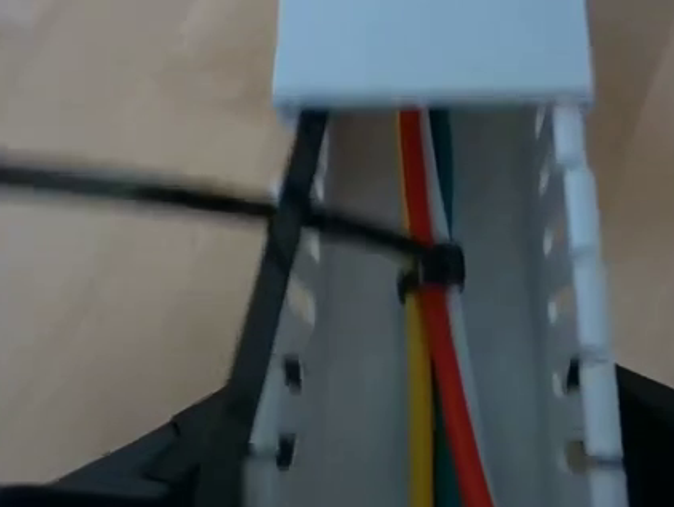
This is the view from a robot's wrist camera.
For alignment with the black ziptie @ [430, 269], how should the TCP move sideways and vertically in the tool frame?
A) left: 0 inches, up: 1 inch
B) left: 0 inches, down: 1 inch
A

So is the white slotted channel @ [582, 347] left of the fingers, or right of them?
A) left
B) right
B

